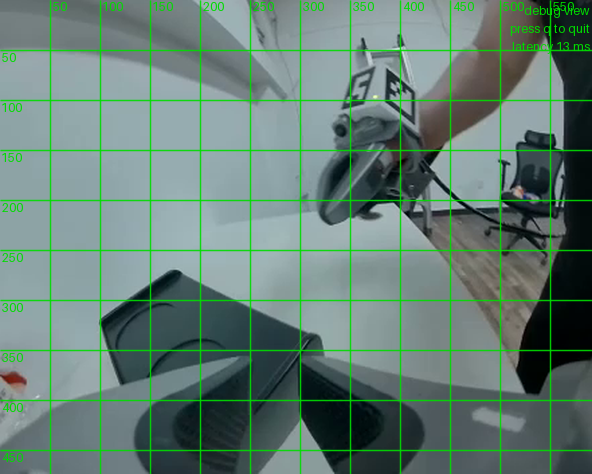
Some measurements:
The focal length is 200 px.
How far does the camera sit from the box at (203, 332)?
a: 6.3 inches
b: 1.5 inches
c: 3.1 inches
a
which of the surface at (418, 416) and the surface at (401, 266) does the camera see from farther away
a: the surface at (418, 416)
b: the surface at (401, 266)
b
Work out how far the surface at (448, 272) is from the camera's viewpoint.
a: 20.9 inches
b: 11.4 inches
b
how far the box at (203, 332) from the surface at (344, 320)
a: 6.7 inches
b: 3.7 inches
a
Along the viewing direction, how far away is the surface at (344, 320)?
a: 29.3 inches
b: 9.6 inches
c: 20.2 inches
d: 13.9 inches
b
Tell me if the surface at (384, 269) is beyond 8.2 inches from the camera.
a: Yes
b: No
a
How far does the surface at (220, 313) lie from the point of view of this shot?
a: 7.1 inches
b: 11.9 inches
a
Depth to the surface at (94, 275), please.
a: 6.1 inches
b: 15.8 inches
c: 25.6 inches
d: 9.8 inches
d
